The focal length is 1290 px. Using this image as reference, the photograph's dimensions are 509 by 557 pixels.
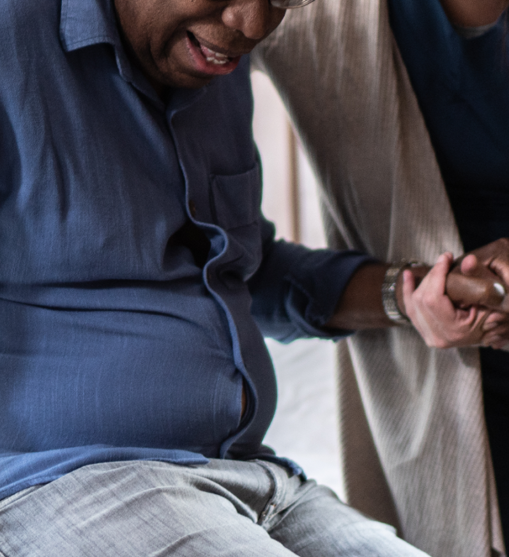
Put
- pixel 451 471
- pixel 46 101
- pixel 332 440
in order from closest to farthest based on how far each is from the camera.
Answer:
pixel 46 101
pixel 451 471
pixel 332 440

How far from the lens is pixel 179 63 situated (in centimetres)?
115

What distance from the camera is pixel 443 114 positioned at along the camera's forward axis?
1.50 m

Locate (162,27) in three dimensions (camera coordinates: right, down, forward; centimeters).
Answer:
(-8, -22, 113)

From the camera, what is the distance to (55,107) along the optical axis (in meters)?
1.10

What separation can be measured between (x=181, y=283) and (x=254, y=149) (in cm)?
23

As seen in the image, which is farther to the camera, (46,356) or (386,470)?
(386,470)

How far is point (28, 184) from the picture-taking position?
43.1 inches

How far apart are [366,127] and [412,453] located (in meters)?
0.38

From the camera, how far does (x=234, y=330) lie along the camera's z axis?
119cm

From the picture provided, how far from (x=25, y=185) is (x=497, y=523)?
685 millimetres

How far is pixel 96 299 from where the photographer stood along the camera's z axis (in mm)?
1130

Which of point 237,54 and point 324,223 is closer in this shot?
point 237,54

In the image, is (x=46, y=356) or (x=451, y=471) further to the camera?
(x=451, y=471)

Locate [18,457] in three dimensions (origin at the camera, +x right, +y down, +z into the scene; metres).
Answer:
(-0.20, 0.15, 1.09)

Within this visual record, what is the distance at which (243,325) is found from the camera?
1.23m

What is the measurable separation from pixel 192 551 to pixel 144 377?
175 millimetres

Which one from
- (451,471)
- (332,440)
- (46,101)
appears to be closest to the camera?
(46,101)

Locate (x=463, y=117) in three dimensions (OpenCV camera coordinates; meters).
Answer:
(0.25, -0.19, 1.51)

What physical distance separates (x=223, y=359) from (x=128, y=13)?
0.32 metres

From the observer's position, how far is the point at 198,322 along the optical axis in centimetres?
117

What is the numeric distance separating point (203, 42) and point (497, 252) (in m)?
0.45

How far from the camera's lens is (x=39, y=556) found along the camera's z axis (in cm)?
105
